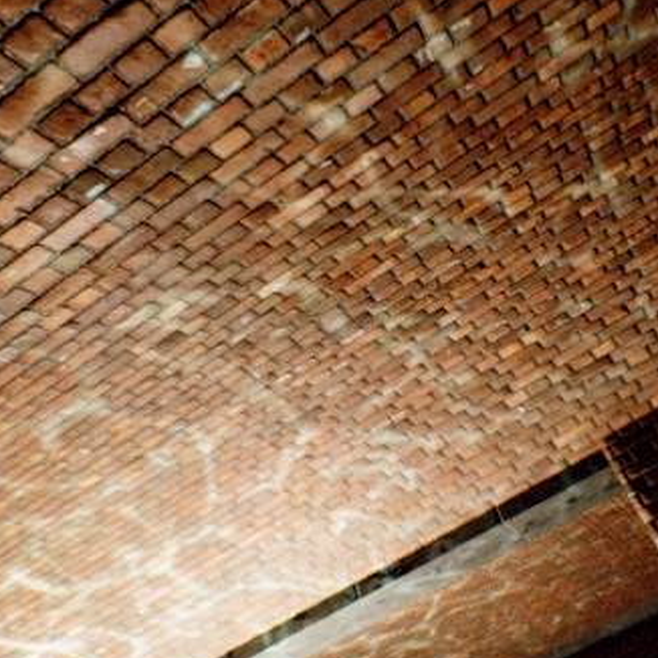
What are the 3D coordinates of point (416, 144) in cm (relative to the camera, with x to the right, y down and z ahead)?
(37, -77, 262)

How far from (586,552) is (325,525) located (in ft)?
12.9

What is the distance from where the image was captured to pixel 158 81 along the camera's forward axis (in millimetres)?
2075

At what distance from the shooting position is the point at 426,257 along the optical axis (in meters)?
3.14

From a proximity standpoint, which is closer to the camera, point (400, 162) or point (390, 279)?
point (400, 162)

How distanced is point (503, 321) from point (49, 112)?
8.18 feet

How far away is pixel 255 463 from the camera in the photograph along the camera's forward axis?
4.11 meters

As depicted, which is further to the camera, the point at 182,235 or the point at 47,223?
the point at 182,235

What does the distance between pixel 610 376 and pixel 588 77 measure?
2113 millimetres

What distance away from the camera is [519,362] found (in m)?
3.84

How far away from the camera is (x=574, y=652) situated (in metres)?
8.43

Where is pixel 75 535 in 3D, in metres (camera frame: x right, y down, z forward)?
(-1.53, 1.27, 4.28)

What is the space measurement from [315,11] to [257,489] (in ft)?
10.1

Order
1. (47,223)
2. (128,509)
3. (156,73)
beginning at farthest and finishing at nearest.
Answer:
(128,509), (47,223), (156,73)

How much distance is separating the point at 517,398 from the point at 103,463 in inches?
97.2

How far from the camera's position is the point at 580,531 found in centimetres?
653

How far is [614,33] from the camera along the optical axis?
2.41 m

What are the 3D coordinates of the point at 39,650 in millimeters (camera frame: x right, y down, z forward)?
(-2081, 2348, 5150)

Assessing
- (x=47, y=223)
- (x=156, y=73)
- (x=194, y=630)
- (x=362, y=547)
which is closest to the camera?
(x=156, y=73)

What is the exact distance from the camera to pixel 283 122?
2352 mm

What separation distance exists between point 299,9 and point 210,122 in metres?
0.50

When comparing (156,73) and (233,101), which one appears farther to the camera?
(233,101)

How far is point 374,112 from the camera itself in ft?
7.97
